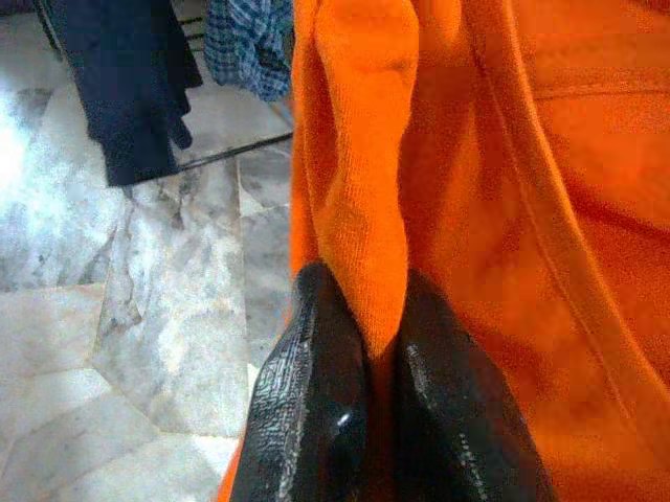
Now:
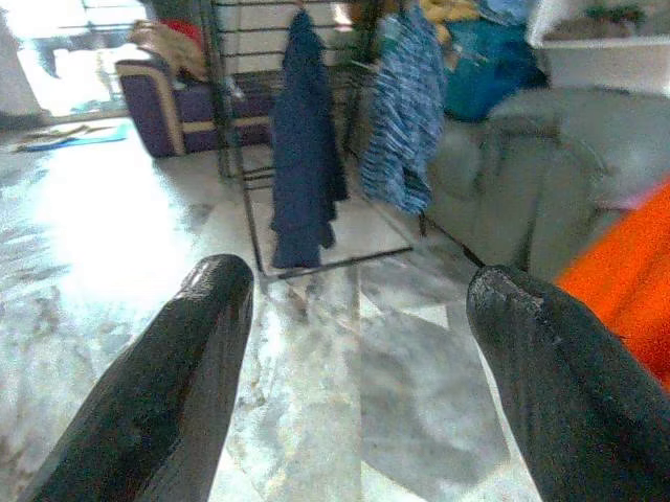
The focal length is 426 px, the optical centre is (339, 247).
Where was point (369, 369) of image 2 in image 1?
[252, 271]
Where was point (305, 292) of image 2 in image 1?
[178, 192]
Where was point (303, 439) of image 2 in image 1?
[186, 352]
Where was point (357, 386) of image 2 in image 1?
[241, 290]
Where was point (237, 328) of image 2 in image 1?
on the gripper
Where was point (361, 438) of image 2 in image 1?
[247, 342]
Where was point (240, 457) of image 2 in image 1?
[119, 381]
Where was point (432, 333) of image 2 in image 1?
hidden
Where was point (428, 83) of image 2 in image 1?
out of view
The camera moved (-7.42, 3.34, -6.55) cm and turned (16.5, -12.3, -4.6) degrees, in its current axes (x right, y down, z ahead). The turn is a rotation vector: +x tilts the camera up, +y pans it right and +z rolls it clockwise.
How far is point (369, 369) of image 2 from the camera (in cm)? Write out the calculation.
Match in image 1: (252, 271)
Lens distortion: small
Without the rotation = (252, 271) rotated by (-16.5, 12.3, 4.6) degrees = (336, 394)
Shift in x = 336 − 369 = -33 px
Pixels from centre = 336 − 339 = -3 px
Depth = (focal length × move right − pixels from centre × move ahead) ÷ shift = (426 × (-7.42) − (-3) × (-6.55)) ÷ (-33) = (-3160.92 − 19.65) ÷ (-33) = -3180.57 ÷ (-33) = 96.4 cm
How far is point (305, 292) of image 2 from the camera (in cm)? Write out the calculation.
Match in image 1: (178, 192)
Lens distortion: small
Without the rotation = (178, 192) rotated by (-16.5, 12.3, 4.6) degrees = (276, 307)
Shift in x = 276 − 305 = -29 px
Pixels from centre = 276 − 339 = -63 px
Depth = (focal length × move right − pixels from centre × move ahead) ÷ shift = (426 × (-7.42) − (-63) × (-6.55)) ÷ (-29) = (-3160.92 − 412.65) ÷ (-29) = -3573.57 ÷ (-29) = 123.2 cm
